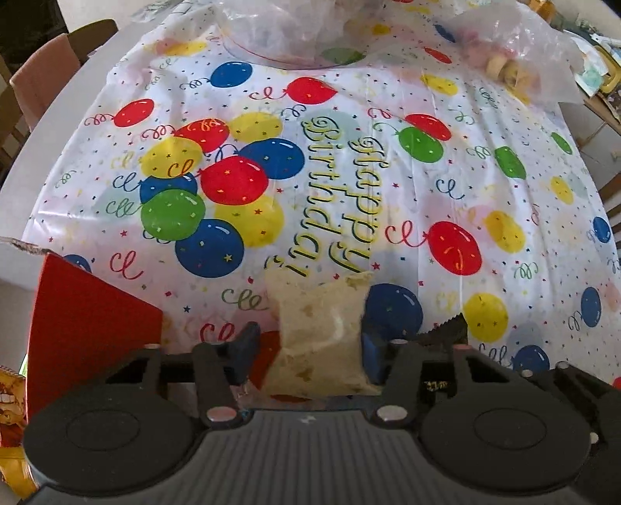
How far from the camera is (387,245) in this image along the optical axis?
0.20 metres

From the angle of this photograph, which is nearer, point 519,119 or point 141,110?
point 141,110

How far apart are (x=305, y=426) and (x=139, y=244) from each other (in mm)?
181

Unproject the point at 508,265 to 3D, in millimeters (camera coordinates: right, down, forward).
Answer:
(166, 5, 199)

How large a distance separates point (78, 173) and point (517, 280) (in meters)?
0.40

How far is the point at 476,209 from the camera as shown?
21.3 cm

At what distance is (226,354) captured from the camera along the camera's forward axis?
0.325ft

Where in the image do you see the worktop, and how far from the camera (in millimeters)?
[388,187], 211 millimeters

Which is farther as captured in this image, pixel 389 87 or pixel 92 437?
pixel 389 87

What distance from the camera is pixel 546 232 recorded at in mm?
216

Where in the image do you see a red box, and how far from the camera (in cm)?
(89, 330), 9.2 cm

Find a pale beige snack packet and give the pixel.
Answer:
(320,334)

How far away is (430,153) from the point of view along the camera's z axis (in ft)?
0.74

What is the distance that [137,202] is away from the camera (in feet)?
0.64

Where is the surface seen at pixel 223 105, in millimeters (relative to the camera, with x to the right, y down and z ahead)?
(-77, -141, 233)

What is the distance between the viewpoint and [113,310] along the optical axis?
11.0 cm

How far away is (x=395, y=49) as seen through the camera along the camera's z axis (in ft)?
0.94

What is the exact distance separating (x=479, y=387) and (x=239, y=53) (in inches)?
13.59

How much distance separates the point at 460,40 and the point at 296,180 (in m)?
0.39

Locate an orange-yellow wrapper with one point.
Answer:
(10, 392)

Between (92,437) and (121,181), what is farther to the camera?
(121,181)
